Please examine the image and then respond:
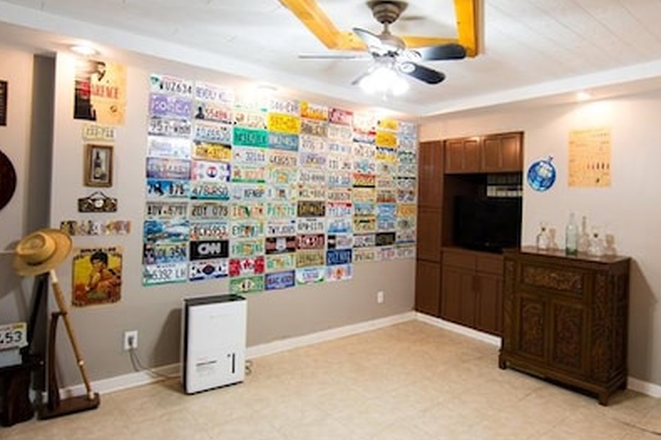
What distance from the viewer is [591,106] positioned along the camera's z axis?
11.0 feet

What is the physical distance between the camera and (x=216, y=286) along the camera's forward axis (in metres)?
3.83

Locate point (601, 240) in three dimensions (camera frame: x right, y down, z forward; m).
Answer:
(2.27, 0.17, 3.28)

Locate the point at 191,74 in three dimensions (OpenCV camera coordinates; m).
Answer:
(-1.01, -1.11, 3.44)

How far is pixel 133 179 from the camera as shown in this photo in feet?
11.4

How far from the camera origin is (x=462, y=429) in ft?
8.62

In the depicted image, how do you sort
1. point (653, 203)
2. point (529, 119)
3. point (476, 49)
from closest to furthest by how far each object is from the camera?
point (476, 49), point (653, 203), point (529, 119)

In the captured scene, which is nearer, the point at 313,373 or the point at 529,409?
the point at 529,409

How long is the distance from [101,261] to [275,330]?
59.7 inches

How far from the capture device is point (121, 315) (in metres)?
3.48

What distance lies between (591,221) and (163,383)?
365 centimetres

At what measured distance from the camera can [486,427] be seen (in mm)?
2632

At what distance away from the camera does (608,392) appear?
2839 millimetres

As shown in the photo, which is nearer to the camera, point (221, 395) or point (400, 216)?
point (221, 395)

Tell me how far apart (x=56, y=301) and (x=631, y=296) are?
164 inches

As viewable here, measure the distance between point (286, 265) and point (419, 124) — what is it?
2.28 m

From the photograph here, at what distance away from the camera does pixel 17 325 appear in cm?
304

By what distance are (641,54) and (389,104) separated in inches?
90.4

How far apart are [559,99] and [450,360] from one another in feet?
8.09

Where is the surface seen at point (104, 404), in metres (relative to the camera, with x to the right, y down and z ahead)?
(-1.47, 1.23, 3.24)

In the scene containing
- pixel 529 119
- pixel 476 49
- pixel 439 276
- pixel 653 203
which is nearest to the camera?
pixel 476 49

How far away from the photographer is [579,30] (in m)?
2.30

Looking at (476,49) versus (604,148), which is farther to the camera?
(604,148)
